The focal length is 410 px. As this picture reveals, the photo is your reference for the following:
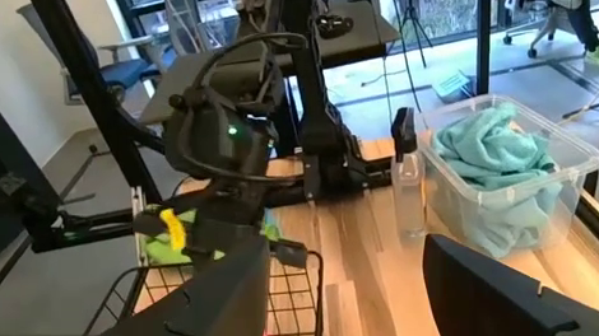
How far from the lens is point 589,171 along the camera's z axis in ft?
1.658

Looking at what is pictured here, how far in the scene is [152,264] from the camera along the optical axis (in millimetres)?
748

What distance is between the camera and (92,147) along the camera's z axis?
11.136ft

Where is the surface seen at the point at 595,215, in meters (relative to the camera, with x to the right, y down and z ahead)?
(0.447, 0.072, 0.602)

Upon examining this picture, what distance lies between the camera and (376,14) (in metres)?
1.327

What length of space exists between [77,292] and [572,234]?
2166mm

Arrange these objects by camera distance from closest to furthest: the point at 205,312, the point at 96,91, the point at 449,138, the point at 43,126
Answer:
1. the point at 205,312
2. the point at 449,138
3. the point at 96,91
4. the point at 43,126

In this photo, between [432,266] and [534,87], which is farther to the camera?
[534,87]

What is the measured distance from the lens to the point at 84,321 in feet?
6.150

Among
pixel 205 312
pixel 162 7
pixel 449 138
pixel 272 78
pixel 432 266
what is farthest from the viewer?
pixel 162 7

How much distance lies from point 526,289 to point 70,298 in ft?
7.749

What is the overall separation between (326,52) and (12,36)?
2748mm

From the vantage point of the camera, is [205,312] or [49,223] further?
[49,223]

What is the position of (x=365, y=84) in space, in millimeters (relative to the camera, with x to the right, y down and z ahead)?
(537, -677, 3372)

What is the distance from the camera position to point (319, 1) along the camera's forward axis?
64.3 cm

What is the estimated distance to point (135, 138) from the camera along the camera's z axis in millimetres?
740

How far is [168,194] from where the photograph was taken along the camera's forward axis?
2.832 feet

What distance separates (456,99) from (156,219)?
2.712 metres

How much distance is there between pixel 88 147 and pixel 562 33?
4.009m

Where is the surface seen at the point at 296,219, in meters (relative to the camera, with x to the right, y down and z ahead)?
(-0.005, 0.097, 0.776)

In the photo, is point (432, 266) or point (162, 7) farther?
point (162, 7)

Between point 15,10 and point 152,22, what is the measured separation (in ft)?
3.221

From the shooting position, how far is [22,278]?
2.254 metres
